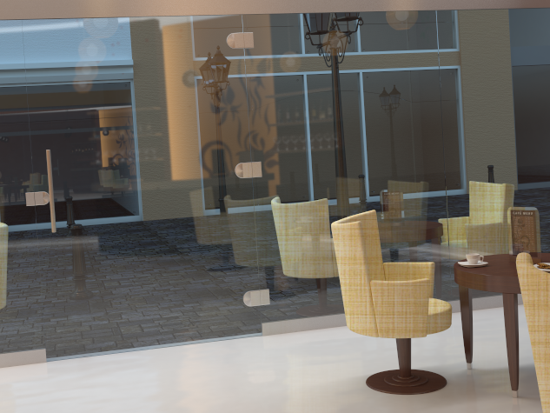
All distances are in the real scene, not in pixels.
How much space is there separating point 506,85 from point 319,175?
1820 mm

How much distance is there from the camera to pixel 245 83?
5.92 metres

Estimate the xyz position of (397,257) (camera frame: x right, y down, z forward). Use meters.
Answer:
(1.00, 0.42, 6.35)

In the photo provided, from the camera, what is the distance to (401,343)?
4.67 meters

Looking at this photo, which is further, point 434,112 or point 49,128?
point 434,112

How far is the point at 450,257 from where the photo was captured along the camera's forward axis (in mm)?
6474

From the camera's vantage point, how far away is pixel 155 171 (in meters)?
5.77

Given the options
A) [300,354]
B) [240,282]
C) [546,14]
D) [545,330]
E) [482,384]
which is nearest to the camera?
[545,330]

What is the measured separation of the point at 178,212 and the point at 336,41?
1.85m

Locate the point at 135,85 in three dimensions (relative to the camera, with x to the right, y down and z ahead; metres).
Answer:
(-1.04, -0.90, 5.69)

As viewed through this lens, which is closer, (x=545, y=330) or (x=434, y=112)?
(x=545, y=330)

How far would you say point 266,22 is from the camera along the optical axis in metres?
5.93

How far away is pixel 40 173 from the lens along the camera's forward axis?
5543 mm

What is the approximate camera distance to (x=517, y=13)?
6518mm

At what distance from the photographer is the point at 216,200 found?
591 cm

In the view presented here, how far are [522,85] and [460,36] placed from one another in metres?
0.71

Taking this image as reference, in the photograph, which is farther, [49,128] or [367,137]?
[367,137]

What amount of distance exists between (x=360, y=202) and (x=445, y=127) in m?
0.96

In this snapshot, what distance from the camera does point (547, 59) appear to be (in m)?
6.62

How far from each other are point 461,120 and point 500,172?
1.86 ft

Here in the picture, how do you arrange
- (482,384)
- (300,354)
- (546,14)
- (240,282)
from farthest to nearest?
(546,14)
(240,282)
(300,354)
(482,384)

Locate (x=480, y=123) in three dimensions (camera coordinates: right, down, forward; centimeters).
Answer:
(172, -70, 648)

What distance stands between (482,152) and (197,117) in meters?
2.43
